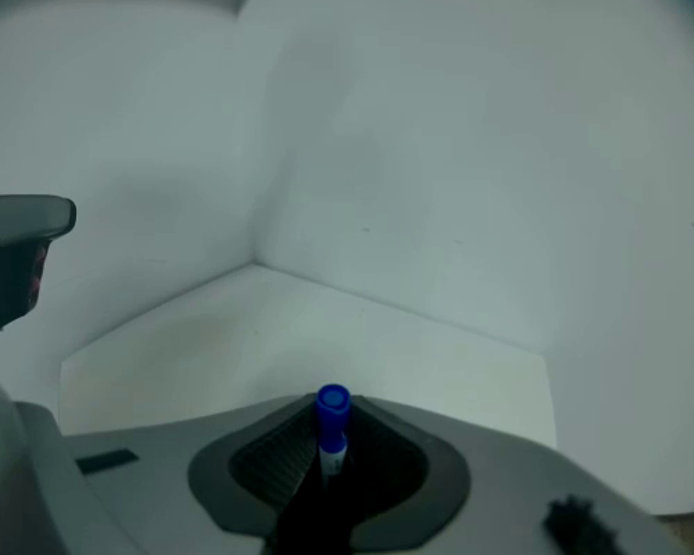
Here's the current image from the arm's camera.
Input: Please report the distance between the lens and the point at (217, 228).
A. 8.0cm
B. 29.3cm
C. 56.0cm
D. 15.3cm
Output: C
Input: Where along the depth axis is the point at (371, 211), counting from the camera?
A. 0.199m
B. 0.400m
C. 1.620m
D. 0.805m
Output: B
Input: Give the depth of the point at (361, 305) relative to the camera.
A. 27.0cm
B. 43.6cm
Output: B
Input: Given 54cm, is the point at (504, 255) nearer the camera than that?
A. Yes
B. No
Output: A
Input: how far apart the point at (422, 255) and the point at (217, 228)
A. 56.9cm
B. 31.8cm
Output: A
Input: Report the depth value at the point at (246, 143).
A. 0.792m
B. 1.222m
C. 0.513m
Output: C
